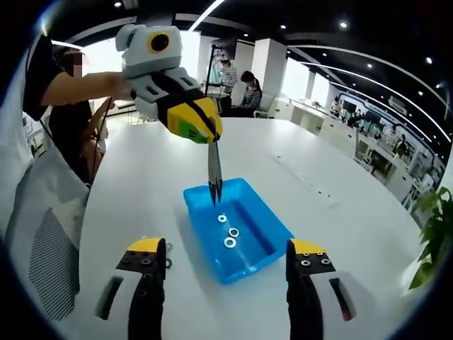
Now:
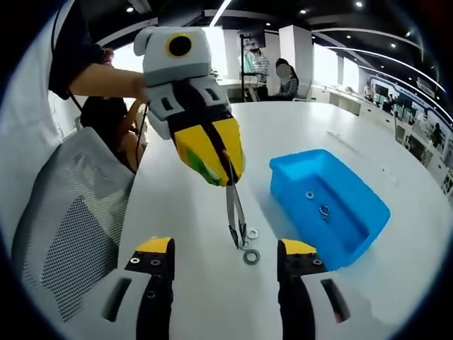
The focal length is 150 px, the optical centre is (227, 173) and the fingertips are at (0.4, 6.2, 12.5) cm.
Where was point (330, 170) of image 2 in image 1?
[245, 197]
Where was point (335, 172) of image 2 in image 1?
[248, 200]
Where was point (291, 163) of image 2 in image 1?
[204, 192]
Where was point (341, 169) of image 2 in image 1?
[253, 198]
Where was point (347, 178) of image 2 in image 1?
[258, 207]
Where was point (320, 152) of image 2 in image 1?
[238, 181]
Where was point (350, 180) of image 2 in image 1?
[260, 208]
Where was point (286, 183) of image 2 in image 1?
[196, 210]
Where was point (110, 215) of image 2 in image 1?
[72, 225]
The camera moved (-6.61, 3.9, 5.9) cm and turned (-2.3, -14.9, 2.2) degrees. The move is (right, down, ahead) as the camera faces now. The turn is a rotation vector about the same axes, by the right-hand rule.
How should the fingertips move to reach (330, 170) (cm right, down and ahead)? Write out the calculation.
Same point in image 1: (245, 197)
Lens distortion: too large to triangulate
Estimated depth ≈ 21.6 cm
Right of the camera ≈ 17.9 cm
Down from the camera ≈ -0.6 cm
Offset = (right, down, depth) - fingertips = (17.9, -0.6, 21.6) - (0.4, 6.2, 12.5) = (17.5, -6.8, 9.1) cm
Between the fingers? no
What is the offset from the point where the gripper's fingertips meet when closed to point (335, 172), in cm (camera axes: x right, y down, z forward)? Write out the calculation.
Same point in image 1: (248, 200)
Lens distortion: too large to triangulate
Estimated depth ≈ 20.5 cm
Right of the camera ≈ 18.2 cm
Down from the camera ≈ -0.2 cm
Offset = (right, down, depth) - fingertips = (18.2, -0.2, 20.5) - (0.4, 6.2, 12.5) = (17.8, -6.4, 8.0) cm
Between the fingers? no
